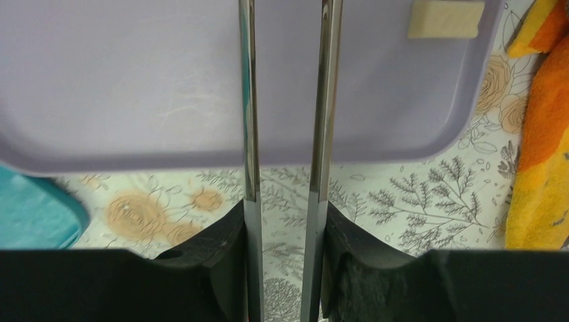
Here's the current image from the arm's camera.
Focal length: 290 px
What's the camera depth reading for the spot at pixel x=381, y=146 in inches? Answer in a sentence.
The camera is 8.0 inches from the spot at pixel x=381, y=146.
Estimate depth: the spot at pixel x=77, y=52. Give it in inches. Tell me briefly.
Looks like 6.4 inches.
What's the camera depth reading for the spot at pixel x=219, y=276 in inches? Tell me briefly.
Somewhere near 2.8 inches.
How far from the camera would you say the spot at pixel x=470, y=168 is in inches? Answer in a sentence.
That's 8.8 inches.
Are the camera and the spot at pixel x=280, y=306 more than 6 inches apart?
yes
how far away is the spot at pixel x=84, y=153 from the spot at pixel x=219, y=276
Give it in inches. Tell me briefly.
About 6.6 inches apart.
